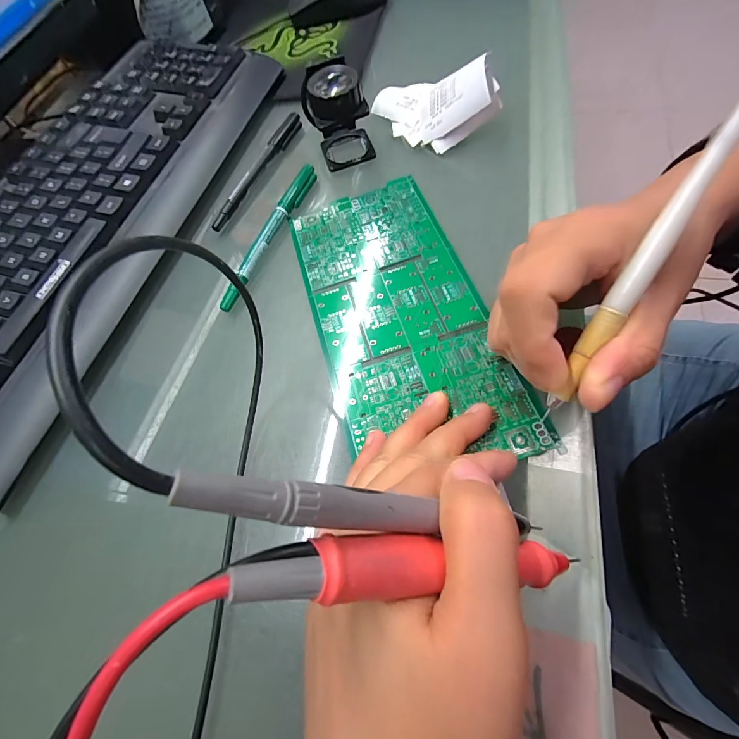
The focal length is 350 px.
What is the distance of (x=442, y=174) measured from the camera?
0.27 m

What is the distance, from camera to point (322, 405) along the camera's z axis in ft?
0.66

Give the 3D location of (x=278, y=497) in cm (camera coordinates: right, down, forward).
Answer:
(-1.9, 2.6, 7.2)

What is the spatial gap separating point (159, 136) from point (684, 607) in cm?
57.3

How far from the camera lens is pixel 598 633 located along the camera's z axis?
0.469 ft

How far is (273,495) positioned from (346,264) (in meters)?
0.20

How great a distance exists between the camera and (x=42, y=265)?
243 millimetres

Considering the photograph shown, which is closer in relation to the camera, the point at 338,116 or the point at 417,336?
the point at 417,336

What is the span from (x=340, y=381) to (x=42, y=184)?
0.29 m

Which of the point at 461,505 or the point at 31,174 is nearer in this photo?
the point at 461,505

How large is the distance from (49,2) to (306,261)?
0.35 meters

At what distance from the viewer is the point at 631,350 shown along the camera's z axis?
133mm

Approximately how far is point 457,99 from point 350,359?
214 millimetres

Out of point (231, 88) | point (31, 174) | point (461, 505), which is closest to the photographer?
point (461, 505)

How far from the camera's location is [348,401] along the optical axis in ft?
0.64

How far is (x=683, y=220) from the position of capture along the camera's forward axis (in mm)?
125

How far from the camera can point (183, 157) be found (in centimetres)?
29.8

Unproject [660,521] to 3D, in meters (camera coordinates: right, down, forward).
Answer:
(0.253, 0.132, 0.306)

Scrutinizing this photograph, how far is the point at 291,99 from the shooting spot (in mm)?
352

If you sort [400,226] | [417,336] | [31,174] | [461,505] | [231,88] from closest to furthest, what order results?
[461,505] < [417,336] < [400,226] < [31,174] < [231,88]

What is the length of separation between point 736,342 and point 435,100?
15.58 inches

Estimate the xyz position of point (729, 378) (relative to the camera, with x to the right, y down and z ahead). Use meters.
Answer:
(0.368, 0.009, 0.359)

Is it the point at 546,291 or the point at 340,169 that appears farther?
the point at 340,169
